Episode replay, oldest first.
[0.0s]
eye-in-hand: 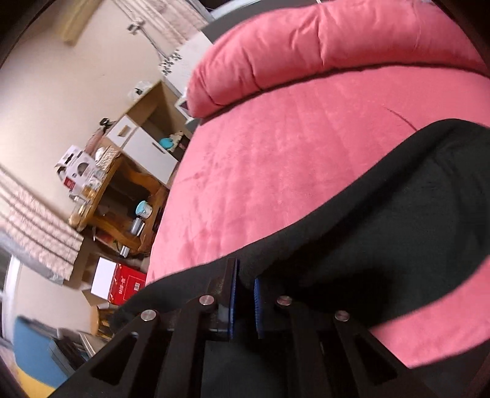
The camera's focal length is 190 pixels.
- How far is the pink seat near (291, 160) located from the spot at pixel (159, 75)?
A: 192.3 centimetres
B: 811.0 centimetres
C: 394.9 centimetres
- A
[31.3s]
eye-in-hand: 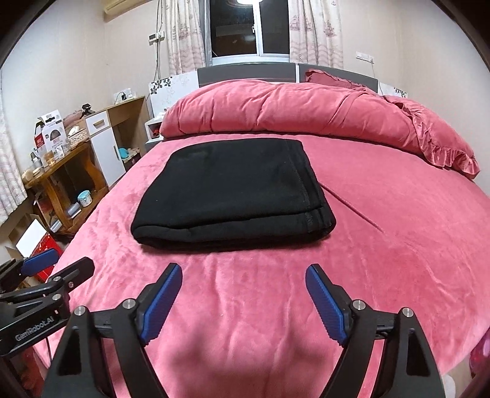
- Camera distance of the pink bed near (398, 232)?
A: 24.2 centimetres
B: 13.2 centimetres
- A
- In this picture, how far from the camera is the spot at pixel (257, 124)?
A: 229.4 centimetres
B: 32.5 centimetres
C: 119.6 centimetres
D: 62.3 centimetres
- D
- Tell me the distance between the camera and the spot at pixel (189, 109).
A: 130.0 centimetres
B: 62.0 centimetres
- B
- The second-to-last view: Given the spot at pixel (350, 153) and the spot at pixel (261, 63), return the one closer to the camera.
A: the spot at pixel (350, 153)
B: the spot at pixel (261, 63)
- A
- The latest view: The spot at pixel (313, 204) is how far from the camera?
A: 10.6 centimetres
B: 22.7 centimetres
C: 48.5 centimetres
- B
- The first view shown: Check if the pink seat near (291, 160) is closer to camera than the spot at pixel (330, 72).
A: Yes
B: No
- A
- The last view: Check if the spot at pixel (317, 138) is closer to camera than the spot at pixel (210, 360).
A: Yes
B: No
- B
